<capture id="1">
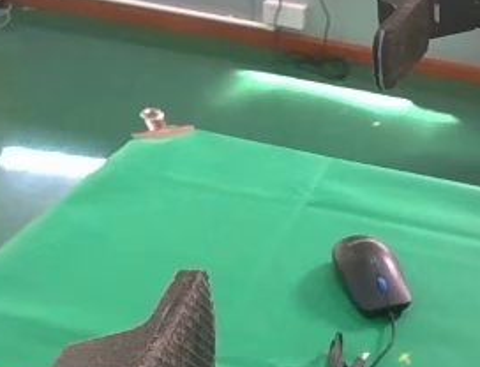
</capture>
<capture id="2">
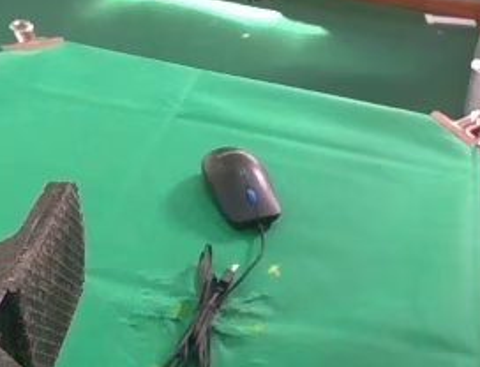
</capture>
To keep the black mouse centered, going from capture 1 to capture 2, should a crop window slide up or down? up
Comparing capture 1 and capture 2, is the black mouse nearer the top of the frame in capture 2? yes
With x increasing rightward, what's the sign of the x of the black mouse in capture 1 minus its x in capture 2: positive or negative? positive
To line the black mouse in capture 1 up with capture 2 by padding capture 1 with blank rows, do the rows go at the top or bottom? bottom
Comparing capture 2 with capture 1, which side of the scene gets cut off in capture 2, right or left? left
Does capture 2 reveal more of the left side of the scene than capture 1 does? no
